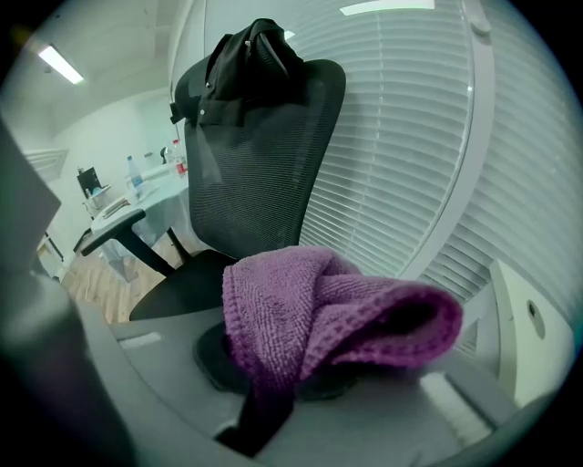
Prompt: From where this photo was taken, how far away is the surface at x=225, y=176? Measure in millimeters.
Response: around 346 millimeters

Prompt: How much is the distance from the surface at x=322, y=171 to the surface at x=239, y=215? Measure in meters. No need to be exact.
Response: around 0.26 meters

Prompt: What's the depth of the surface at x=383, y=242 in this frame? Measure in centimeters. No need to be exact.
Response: around 30 centimeters

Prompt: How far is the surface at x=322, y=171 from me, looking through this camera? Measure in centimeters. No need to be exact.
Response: around 35 centimeters

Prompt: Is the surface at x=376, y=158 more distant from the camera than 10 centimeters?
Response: yep

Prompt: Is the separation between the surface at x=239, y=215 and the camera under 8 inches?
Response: nope

